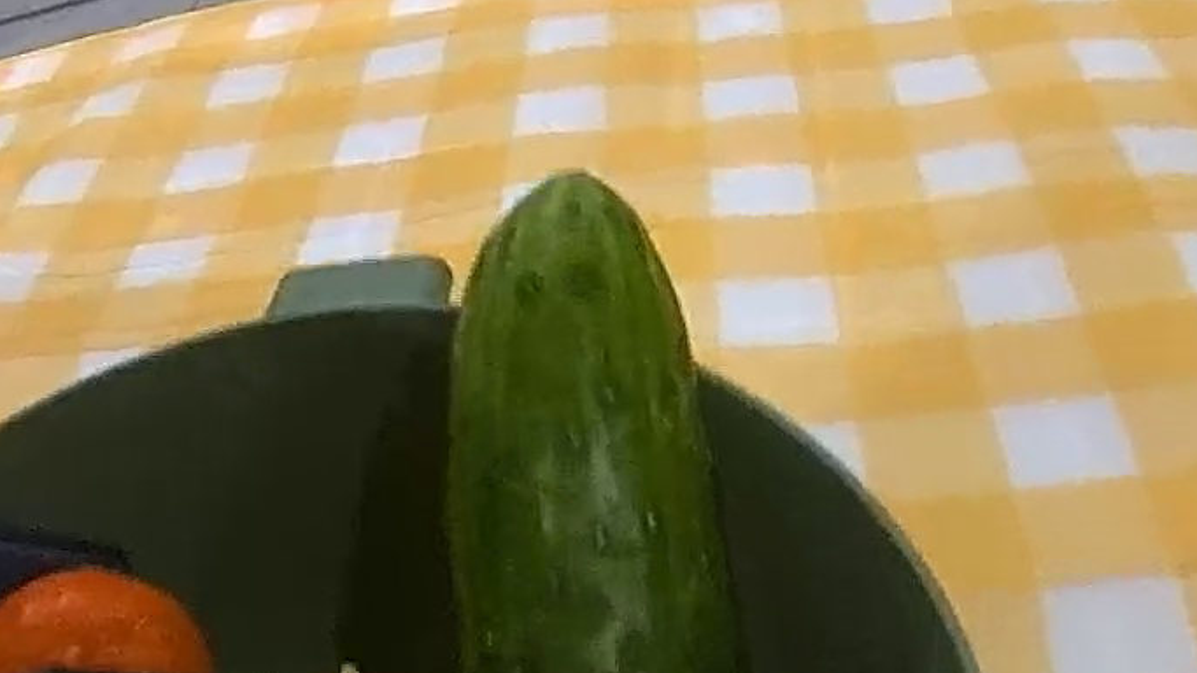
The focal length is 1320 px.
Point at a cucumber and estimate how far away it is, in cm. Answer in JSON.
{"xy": [602, 628], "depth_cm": 16.6}
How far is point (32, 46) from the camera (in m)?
1.659
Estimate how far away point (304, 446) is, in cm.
23.4
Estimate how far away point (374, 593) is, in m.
0.250
